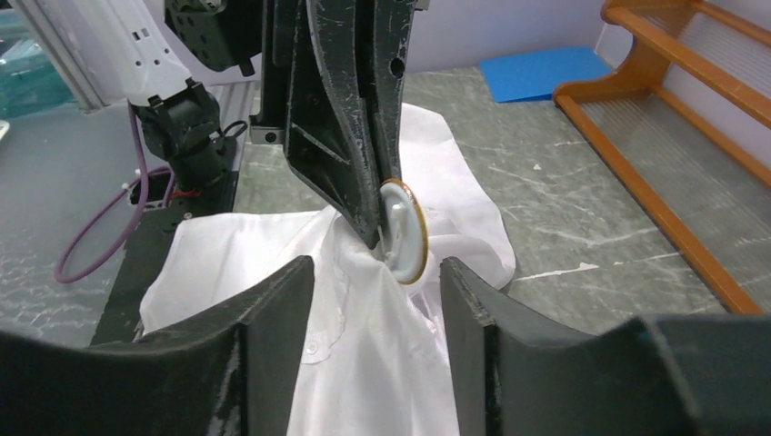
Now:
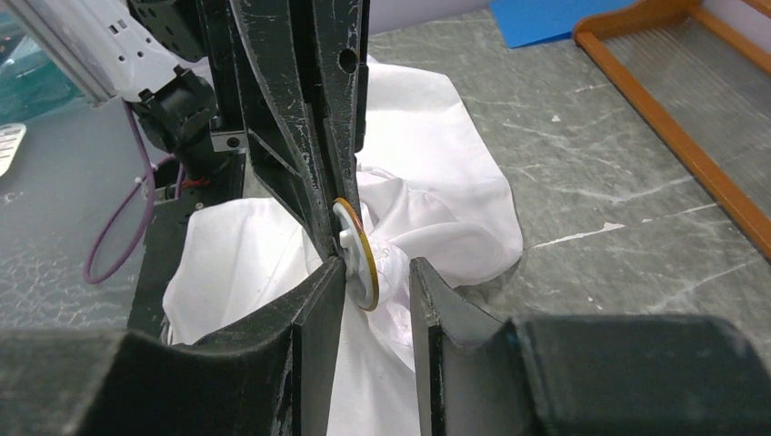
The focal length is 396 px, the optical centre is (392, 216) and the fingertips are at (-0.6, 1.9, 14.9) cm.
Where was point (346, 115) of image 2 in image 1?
[394, 112]
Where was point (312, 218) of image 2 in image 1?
[359, 199]
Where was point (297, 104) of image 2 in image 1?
[354, 98]
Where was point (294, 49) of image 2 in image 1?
[354, 52]
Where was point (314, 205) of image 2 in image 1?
[363, 186]
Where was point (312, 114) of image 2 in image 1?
[365, 108]
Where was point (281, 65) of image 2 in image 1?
[343, 63]
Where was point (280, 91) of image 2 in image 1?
[340, 84]
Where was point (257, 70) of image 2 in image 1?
[322, 64]
